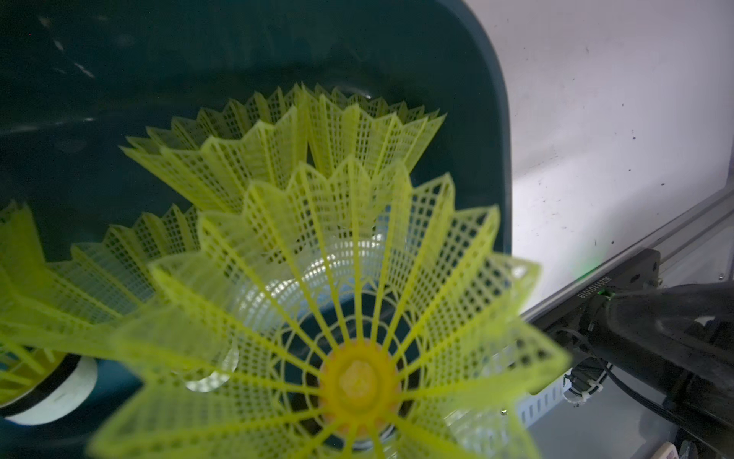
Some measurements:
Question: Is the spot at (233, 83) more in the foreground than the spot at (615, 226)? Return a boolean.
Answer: true

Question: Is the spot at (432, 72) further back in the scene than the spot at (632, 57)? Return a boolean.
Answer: false

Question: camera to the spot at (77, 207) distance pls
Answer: 10.9 centimeters

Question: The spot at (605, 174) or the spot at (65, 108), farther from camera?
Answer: the spot at (605, 174)

